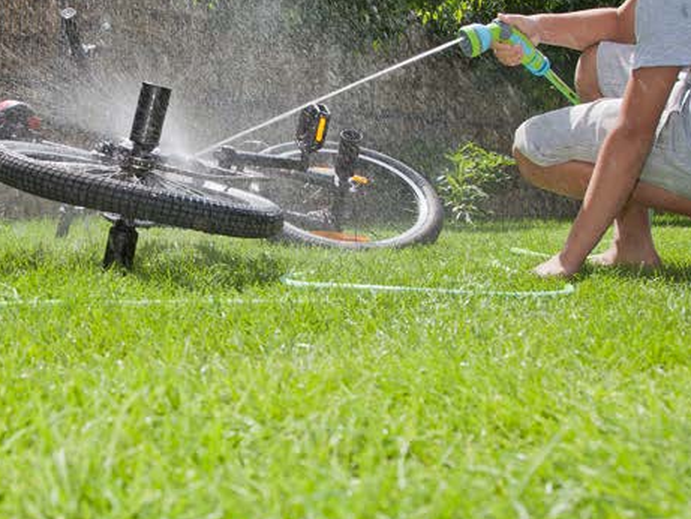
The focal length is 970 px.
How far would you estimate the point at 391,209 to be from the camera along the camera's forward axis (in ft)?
20.6

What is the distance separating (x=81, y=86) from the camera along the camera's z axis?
661 cm

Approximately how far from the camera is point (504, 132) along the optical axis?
946 cm

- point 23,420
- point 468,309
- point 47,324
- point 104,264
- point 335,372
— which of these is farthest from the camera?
point 104,264

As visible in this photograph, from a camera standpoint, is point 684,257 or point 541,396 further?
point 684,257

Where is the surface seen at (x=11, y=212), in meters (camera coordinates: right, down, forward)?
(-2.18, -0.31, 6.22)

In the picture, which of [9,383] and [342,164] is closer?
[9,383]

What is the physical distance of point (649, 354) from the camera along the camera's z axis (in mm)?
1785

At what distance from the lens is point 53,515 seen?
3.39ft

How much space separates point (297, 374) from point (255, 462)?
0.40m

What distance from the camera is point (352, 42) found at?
24.5ft

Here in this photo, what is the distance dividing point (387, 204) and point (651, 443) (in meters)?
5.13

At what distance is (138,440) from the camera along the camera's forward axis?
1253mm

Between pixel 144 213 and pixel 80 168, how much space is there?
0.45 m

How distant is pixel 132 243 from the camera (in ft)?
10.0

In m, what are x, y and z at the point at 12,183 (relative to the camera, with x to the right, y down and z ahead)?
(-1.06, -0.24, 3.03)

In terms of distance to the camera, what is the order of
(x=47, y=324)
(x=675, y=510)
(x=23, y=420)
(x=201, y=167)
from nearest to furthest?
(x=675, y=510) → (x=23, y=420) → (x=47, y=324) → (x=201, y=167)

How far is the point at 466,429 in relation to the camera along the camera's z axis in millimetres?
1363

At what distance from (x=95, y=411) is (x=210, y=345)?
56 centimetres

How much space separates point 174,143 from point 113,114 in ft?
1.89

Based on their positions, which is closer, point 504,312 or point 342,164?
point 504,312

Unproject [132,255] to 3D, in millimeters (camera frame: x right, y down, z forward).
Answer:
(-678, -13, 3062)

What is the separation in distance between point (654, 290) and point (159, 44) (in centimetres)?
525
